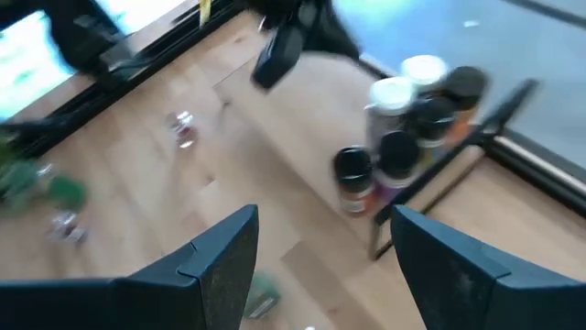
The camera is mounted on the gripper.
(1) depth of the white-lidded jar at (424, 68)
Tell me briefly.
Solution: It's 334 millimetres away.
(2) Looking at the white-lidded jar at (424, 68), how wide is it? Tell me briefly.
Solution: Approximately 49 millimetres.
